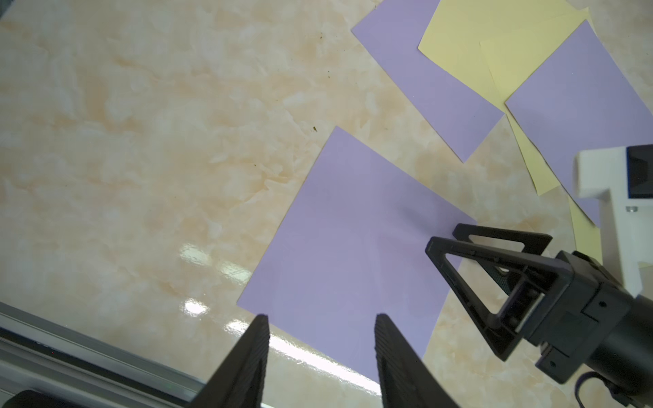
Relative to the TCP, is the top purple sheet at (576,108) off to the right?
yep
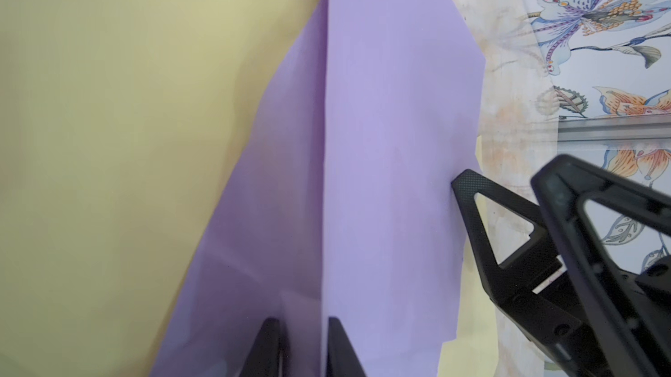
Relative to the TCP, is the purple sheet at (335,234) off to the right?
yep
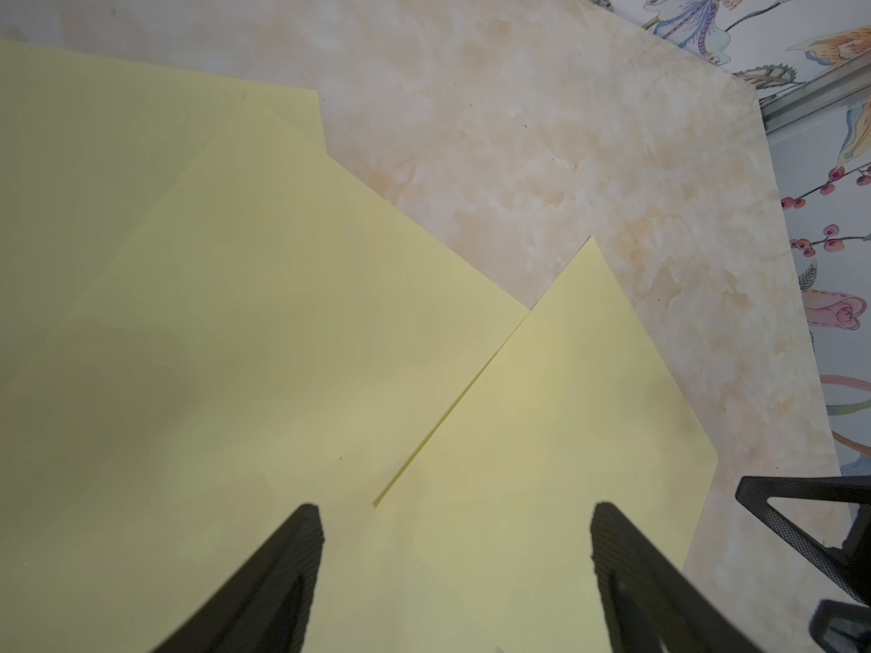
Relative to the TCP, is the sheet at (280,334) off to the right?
nope
